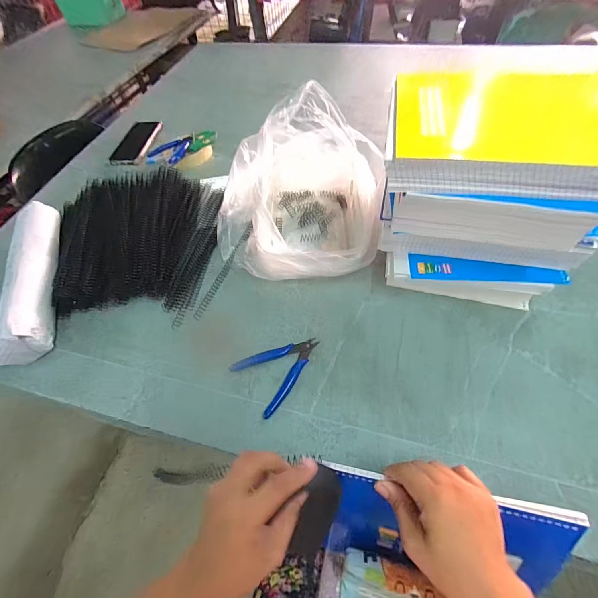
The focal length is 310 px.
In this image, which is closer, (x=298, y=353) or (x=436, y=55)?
(x=298, y=353)

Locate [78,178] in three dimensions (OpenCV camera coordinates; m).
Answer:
(-0.510, -0.277, 0.726)

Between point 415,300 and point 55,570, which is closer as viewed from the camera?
point 415,300

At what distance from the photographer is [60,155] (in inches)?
40.06

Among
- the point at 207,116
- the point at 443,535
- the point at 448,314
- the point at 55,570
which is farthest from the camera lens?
the point at 55,570

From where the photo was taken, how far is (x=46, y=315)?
1.562ft

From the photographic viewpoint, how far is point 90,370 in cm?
44.4

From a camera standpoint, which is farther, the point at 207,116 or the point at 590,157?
the point at 207,116

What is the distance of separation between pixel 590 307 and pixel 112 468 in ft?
4.952

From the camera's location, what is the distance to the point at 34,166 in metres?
0.990

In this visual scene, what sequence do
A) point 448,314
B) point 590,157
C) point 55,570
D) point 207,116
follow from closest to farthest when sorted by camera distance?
point 590,157, point 448,314, point 207,116, point 55,570

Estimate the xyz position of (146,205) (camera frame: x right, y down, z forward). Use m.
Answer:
(-0.274, -0.169, 0.566)

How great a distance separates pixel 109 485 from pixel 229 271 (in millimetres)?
1171

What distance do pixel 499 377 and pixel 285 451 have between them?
28.2 cm

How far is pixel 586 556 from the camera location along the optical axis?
301 mm

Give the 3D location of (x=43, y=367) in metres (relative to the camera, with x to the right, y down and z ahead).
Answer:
(-0.382, 0.102, 0.471)

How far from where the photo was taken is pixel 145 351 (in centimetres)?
45.9

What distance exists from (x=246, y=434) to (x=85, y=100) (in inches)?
64.40

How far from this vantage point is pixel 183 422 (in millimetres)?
400

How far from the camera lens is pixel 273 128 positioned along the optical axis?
1.736ft

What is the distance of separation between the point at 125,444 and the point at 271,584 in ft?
3.478

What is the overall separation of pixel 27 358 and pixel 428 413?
1.812 feet

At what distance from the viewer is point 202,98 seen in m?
0.934
